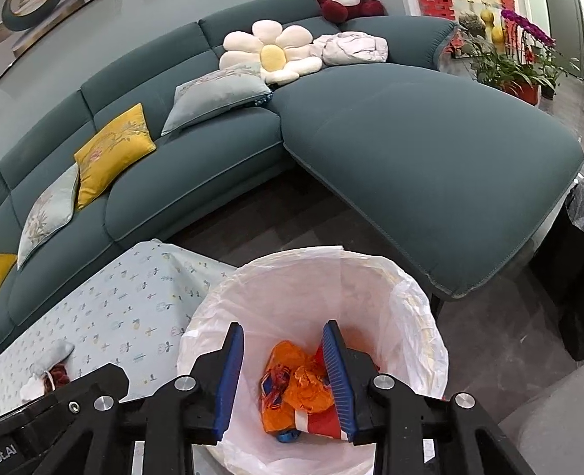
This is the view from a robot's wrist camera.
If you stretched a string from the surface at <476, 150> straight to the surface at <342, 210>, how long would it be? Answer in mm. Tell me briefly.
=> The surface at <342, 210> lies at a distance from the surface at <476, 150> of about 615 millimetres.
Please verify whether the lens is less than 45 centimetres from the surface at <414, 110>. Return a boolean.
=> false
